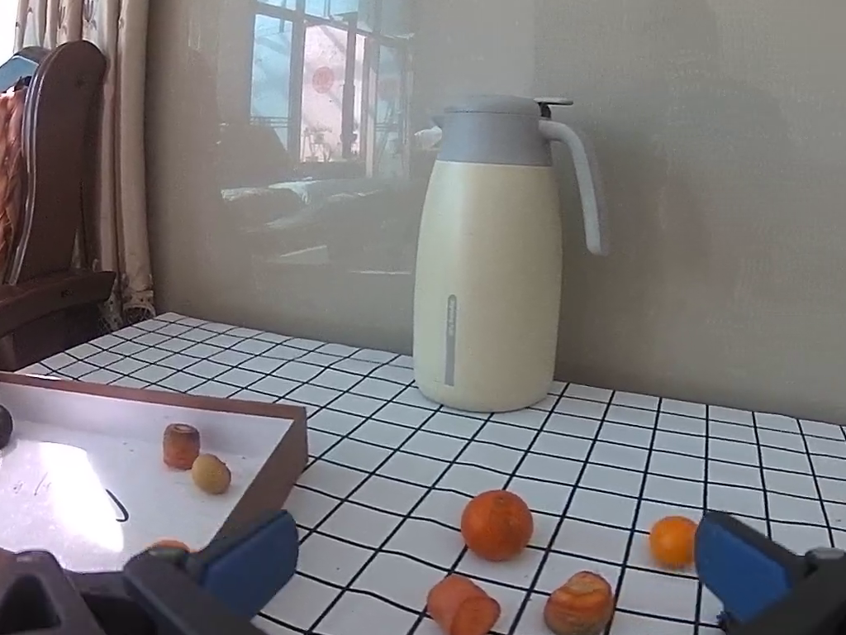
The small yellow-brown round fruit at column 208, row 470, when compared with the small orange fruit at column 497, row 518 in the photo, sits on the left.
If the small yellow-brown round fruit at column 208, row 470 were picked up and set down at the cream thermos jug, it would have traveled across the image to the right.
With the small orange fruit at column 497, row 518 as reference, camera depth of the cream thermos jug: farther.
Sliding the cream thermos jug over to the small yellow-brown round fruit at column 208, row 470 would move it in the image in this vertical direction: down.
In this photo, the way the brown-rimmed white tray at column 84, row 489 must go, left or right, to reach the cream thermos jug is right.
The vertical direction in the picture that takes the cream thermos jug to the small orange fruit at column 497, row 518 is down.
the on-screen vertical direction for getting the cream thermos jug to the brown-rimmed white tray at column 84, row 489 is down
